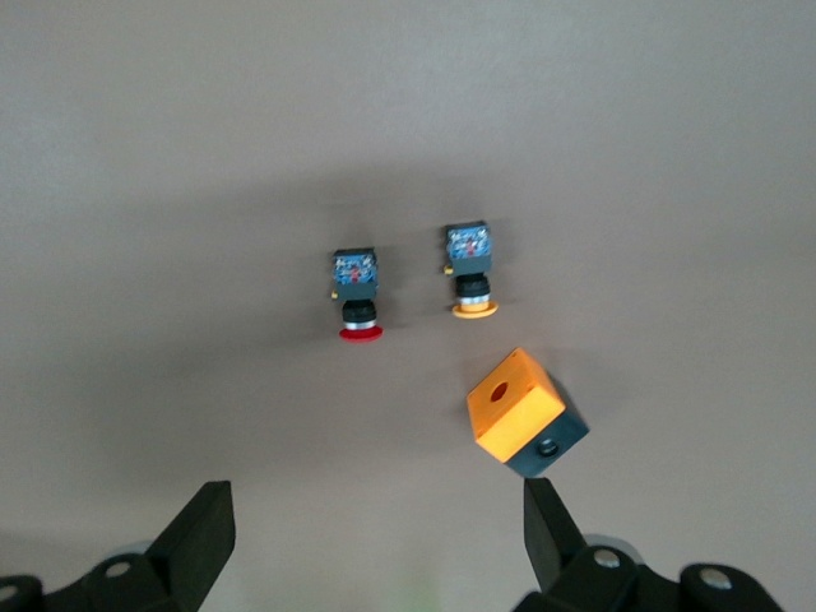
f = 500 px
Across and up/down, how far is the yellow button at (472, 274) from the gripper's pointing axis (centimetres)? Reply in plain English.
The sideways and vertical offset from the gripper's axis to the yellow button at (472, 274) is 6.5 cm right and 5.8 cm up.

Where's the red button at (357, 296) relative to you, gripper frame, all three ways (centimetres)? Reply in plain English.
In the end effector's own frame, reaching the red button at (357, 296) takes a move of 3.1 cm left, 4.0 cm up and 25.4 cm forward.

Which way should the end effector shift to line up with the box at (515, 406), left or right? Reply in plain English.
The box at (515, 406) is positioned to the gripper's right.

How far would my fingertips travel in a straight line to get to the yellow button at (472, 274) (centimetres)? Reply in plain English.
Right now, the yellow button at (472, 274) is 27.2 cm from the gripper tips.

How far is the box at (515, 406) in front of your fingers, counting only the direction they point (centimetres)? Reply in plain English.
Along the tool axis, the box at (515, 406) sits beyond the tool tip by 22.7 cm.

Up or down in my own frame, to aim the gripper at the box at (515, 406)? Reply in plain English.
To aim directly at the box at (515, 406), the end effector must shift, in its own frame, down.

